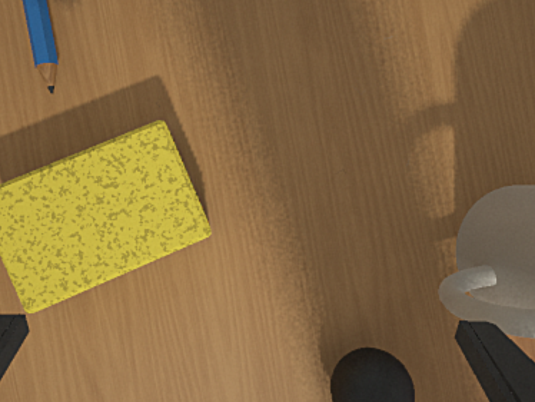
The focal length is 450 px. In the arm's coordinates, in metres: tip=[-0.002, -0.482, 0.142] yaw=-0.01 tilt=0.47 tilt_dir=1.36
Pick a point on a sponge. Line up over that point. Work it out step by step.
Sponge: pixel (93, 216)
Where the gripper would land: (218, 245)
Gap right in the image ≈ -0.055 m
Gap up in the image ≈ 0.016 m
Image right, in the arm's axes = (cos(yaw), sin(yaw)) = (cos(-0.01), sin(-0.01)) = (1.000, -0.010)
Image up, in the arm's axes = (-sin(yaw), cos(yaw)) = (0.010, 1.000)
Move = gap right * image right + gap up * image up = -0.055 * (1.000, -0.010) + 0.016 * (0.010, 1.000) = (-0.055, 0.017) m
New position = tip + move = (-0.002, -0.482) + (-0.055, 0.017) = (-0.057, -0.465) m
Distance to move = sqrt((-0.055)^2 + 0.017^2) = 0.058 m
Lined up before the move (within 0.02 m)? 0.058 >= 0.02, so no
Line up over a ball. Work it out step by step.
Ball: pixel (372, 392)
Where the gripper would land: (218, 245)
Gap right in the image ≈ 0.069 m
Gap up in the image ≈ -0.061 m
Image right, in the arm's axes = (cos(yaw), sin(yaw)) = (cos(-0.01), sin(-0.01)) = (1.000, -0.010)
Image up, in the arm's axes = (-sin(yaw), cos(yaw)) = (0.010, 1.000)
Move = gap right * image right + gap up * image up = 0.069 * (1.000, -0.010) + (-0.061) * (0.010, 1.000) = (0.068, -0.062) m
New position = tip + move = (-0.002, -0.482) + (0.068, -0.062) = (0.066, -0.544) m
Distance to move = sqrt(0.068^2 + (-0.062)^2) = 0.092 m
Lined up before the move (within 0.02 m)? 0.092 >= 0.02, so no
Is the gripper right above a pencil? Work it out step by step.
Pencil: pixel (35, 5)
Where the gripper would land: (218, 245)
Gap right in the image ≈ -0.088 m
Gap up in the image ≈ 0.115 m
Image right, in the arm's axes = (cos(yaw), sin(yaw)) = (cos(-0.01), sin(-0.01)) = (1.000, -0.010)
Image up, in the arm's axes = (-sin(yaw), cos(yaw)) = (0.010, 1.000)
Move = gap right * image right + gap up * image up = -0.088 * (1.000, -0.010) + 0.115 * (0.010, 1.000) = (-0.087, 0.116) m
New position = tip + move = (-0.002, -0.482) + (-0.087, 0.116) = (-0.089, -0.366) m
Distance to move = sqrt((-0.087)^2 + 0.116^2) = 0.145 m
Lined up (within 0.02 m)? 0.145 >= 0.02, so no
